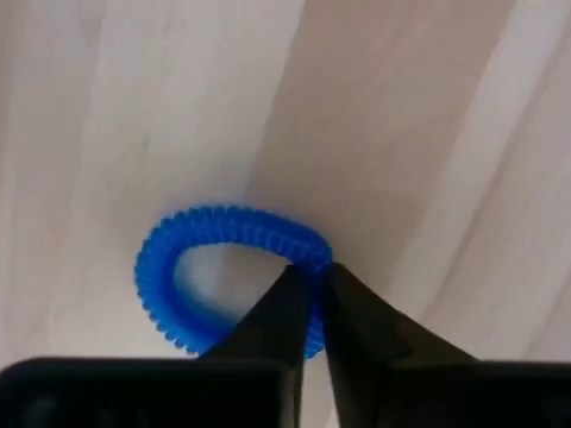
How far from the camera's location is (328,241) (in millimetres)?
107

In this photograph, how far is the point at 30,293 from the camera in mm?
115

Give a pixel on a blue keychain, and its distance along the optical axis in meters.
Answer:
(221, 276), 0.112 meters

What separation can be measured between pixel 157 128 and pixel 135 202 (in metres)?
0.022

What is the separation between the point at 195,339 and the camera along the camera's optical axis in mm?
111

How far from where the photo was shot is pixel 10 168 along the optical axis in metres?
0.105

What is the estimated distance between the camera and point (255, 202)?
0.105 m

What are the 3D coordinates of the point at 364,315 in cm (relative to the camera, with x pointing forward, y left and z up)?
(7.4, -1.5, -1.9)

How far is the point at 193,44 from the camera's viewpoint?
9.6 cm

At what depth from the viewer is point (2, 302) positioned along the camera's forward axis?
0.116m

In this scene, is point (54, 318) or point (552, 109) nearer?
point (552, 109)

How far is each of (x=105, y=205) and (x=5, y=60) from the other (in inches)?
1.76

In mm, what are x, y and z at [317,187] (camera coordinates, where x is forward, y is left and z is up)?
(104, -8, 7)

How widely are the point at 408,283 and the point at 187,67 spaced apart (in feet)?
0.273

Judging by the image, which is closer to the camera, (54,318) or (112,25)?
(112,25)

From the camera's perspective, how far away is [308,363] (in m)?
0.119

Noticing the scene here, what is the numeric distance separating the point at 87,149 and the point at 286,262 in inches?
2.47
